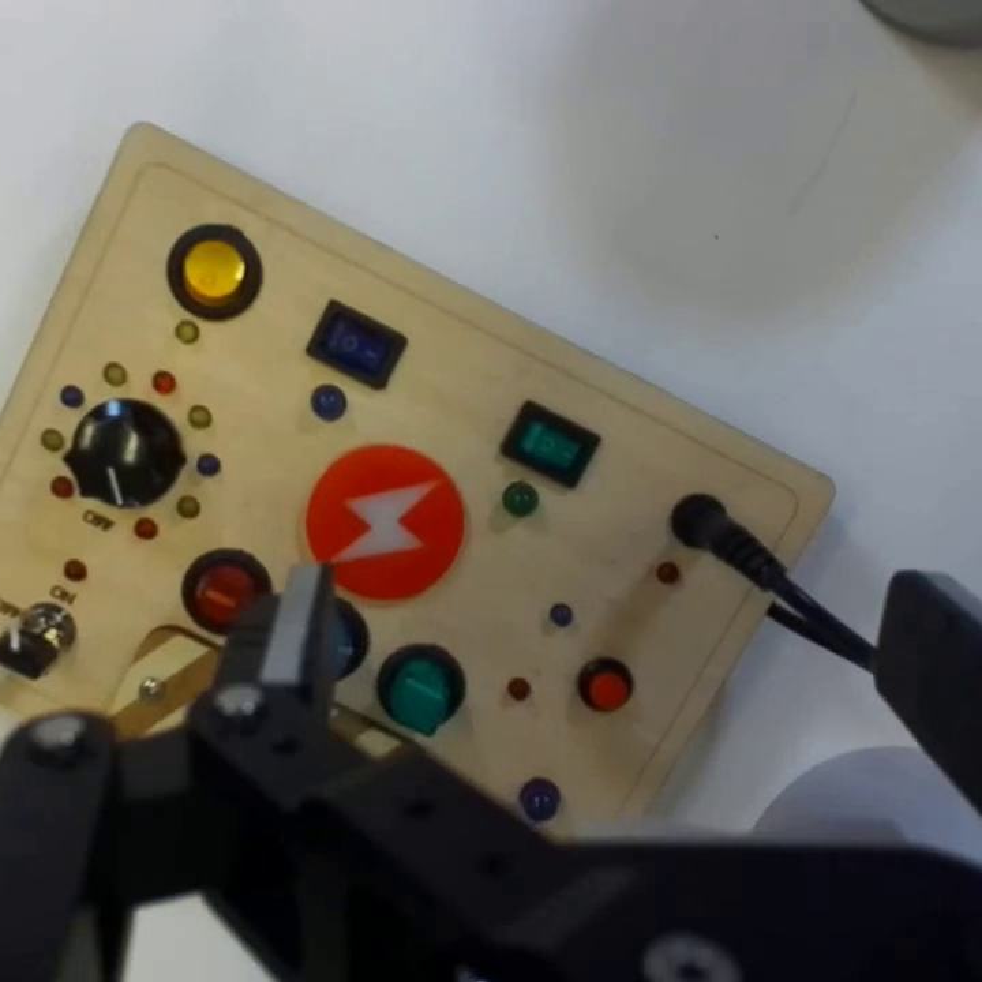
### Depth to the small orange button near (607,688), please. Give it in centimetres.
25.0 cm.

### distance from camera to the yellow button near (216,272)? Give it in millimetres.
238 mm.

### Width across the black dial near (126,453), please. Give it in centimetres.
2.6 cm.

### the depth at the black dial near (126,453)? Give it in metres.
0.240 m.

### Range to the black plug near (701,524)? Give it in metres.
0.240 m.

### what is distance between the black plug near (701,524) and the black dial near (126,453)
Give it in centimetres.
13.9 cm.

